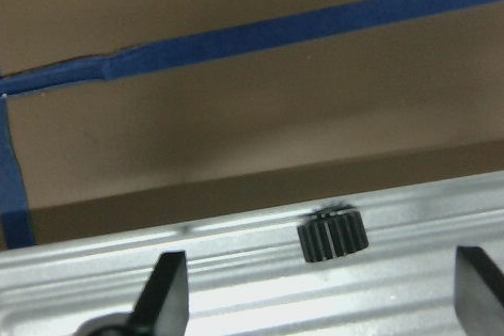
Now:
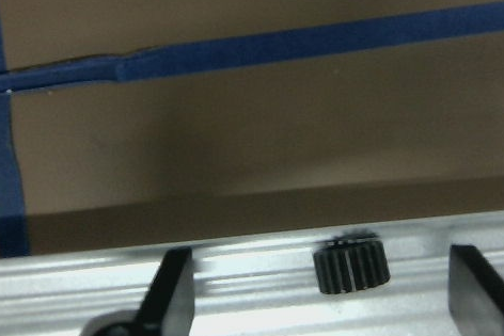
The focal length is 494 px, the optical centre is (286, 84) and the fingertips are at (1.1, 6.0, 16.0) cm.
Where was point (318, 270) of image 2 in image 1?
[302, 242]
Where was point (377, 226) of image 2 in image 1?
[356, 198]
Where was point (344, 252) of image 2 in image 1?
[323, 223]
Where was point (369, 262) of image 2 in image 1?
[347, 231]
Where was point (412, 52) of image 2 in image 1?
[379, 34]
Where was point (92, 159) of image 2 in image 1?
[87, 153]
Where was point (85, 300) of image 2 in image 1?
[90, 284]
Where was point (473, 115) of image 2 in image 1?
[441, 89]
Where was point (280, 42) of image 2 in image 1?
[255, 33]
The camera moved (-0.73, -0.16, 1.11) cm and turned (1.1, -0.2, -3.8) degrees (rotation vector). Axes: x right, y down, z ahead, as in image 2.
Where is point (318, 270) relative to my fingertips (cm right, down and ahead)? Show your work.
In image 1: (302, 242)
Lens distortion: small
With the camera's turn undone = (302, 242) rotated by (-1.1, 0.2, 3.8) degrees = (293, 253)
Shift in x = 293 - 318 = -25 px
Pixels from centre = 293 - 286 = 7 px
Depth = (focal length * move right - pixels from centre * move ahead) / shift = (494 * (-0.73) - 7 * 1.11) / (-25) = (-360.62 - 7.77) / (-25) = -368.39 / (-25) = 14.7 cm
Right of the camera = (x - centre x) * depth / focal length = (318 - 286) * 14.7 / 494 = 1.0 cm
Down from the camera = (y - centre y) * depth / focal length = (270 - 84) * 14.7 / 494 = 5.5 cm
From the fingertips = (right, down, depth) - fingertips = (1.0, 5.5, 14.7) - (1.1, 6.0, 16.0) = (-0.1, -0.5, -1.3) cm
Between the fingers? yes
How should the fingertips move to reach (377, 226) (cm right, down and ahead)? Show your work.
In image 1: (356, 198)
Lens distortion: small
With the camera's turn undone = (356, 198) rotated by (-1.1, 0.2, 3.8) degrees = (350, 213)
Shift in x = 350 - 377 = -27 px
Pixels from centre = 350 - 286 = 64 px
Depth = (focal length * move right - pixels from centre * move ahead) / shift = (494 * (-0.73) - 64 * 1.11) / (-27) = (-360.62 - 71.04) / (-27) = -431.66 / (-27) = 16.0 cm
Right of the camera = (x - centre x) * depth / focal length = (377 - 286) * 16.0 / 494 = 2.9 cm
Down from the camera = (y - centre y) * depth / focal length = (226 - 84) * 16.0 / 494 = 4.6 cm
From the fingertips = (right, down, depth) - fingertips = (2.9, 4.6, 16.0) - (1.1, 6.0, 16.0) = (1.8, -1.4, 0.0) cm
Between the fingers? maybe
